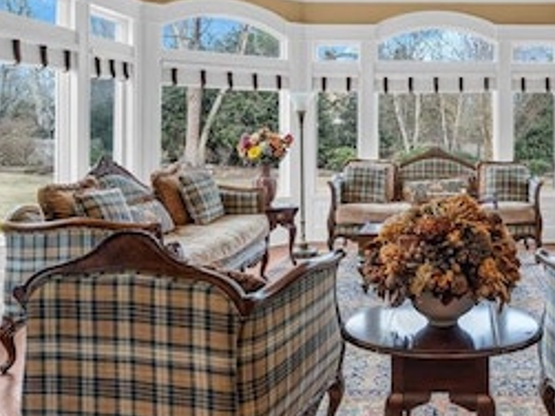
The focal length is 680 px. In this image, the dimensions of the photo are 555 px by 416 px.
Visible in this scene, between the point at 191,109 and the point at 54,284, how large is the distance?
5260 mm

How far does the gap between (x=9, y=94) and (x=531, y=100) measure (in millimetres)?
5118

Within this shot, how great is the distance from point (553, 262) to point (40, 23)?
14.1 feet

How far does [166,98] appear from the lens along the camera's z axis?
7.27 metres

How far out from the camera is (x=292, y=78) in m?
7.72

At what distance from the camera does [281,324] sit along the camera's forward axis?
2349 mm

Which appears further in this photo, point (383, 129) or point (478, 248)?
point (383, 129)

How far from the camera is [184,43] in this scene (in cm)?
722

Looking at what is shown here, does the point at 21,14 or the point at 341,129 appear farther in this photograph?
the point at 341,129

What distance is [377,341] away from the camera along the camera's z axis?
8.38 feet

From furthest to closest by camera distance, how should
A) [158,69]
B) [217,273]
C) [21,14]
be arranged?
1. [158,69]
2. [21,14]
3. [217,273]

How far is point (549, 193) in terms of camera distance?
728 centimetres

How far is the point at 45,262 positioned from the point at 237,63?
3856mm

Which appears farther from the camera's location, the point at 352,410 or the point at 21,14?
the point at 21,14

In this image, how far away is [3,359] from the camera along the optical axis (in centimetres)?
455

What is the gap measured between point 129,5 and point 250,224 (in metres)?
2.48

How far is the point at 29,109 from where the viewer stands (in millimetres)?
5633

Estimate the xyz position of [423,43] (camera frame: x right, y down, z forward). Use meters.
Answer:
(1.66, -1.89, 7.51)

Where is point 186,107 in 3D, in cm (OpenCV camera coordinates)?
(-89, -107, 741)

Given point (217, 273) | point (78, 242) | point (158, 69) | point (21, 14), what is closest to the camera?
point (217, 273)

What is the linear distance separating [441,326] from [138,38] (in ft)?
16.9

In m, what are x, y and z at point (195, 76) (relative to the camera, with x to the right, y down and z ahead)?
(-0.80, -1.37, 7.23)

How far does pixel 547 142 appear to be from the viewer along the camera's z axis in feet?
23.9
